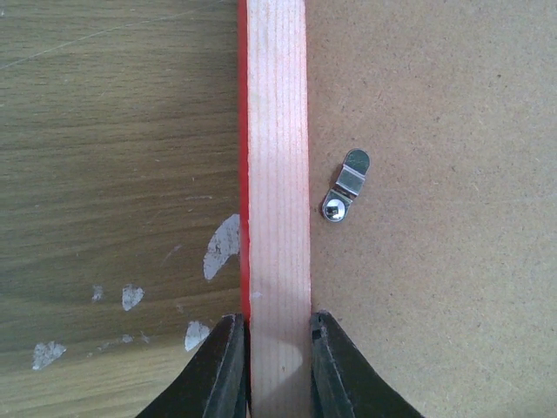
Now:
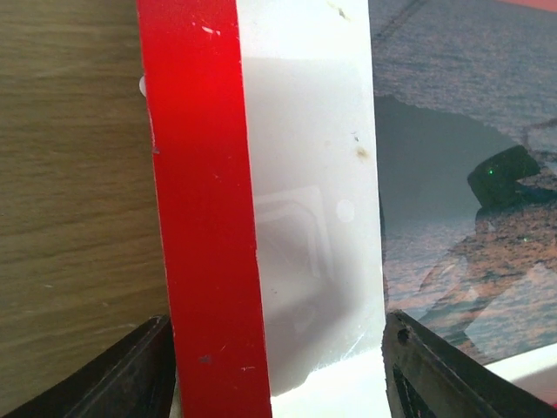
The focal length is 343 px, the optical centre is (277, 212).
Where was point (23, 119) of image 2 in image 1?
[151, 46]
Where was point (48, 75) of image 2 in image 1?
[168, 18]
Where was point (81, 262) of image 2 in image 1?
[179, 146]
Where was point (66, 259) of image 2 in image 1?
[170, 143]
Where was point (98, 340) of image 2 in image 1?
[187, 204]
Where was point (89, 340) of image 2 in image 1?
[180, 203]
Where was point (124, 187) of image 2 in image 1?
[212, 96]
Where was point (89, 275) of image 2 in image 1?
[184, 156]
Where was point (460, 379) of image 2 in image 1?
on the gripper
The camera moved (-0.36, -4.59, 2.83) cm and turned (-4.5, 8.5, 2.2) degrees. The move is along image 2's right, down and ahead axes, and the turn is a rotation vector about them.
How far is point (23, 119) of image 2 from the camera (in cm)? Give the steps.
In image 1: (151, 46)
Lens distortion: small
Without the rotation = (151, 46) rotated by (4.5, -8.5, -2.2) degrees = (74, 4)
Disparity in y = 4 - 119 = -115 px
Pixels from centre = 4 - 212 = -208 px
Depth = (focal length × move down - pixels from centre × move ahead) / disparity = (343 × (-4.59) - (-208) × 2.83) / (-115) = (-1574.37 - (-588.64)) / (-115) = -985.73 / (-115) = 8.6 cm
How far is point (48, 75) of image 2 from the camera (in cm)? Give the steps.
In image 1: (168, 18)
Lens distortion: small
Without the rotation = (168, 18) rotated by (4.5, -8.5, -2.2) degrees = (92, -28)
Disparity in y = -28 - 75 = -103 px
Pixels from centre = -28 - 212 = -240 px
Depth = (focal length × move down - pixels from centre × move ahead) / disparity = (343 × (-4.59) - (-240) × 2.83) / (-103) = (-1574.37 - (-679.2)) / (-103) = -895.17 / (-103) = 8.7 cm
